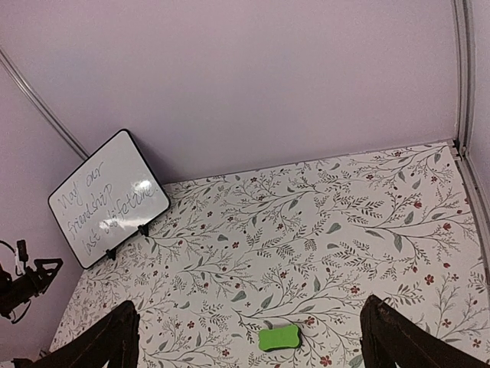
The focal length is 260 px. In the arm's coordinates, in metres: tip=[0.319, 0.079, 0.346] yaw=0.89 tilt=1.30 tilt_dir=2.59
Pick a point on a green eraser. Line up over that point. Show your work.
Green eraser: pixel (283, 337)
Where the gripper would land: below the image
Offset right in the image ≈ -0.092 m
Offset up in the image ≈ 0.067 m
Image right, in the arm's axes = (cos(yaw), sin(yaw)) = (cos(0.89), sin(0.89)) = (0.629, 0.777)
Image up, in the arm's axes = (-sin(yaw), cos(yaw)) = (-0.777, 0.629)
Move = offset right × image right + offset up × image up = -0.092 × (0.629, 0.777) + 0.067 × (-0.777, 0.629) = (-0.110, -0.029) m
Goal = tip + move = (0.319, 0.079) + (-0.110, -0.029) = (0.209, 0.050) m
Distance to move = √((-0.110)² + (-0.029)²) = 0.114 m
Lined up to begin with (within 0.02 m)? 0.114 ≥ 0.02, so no
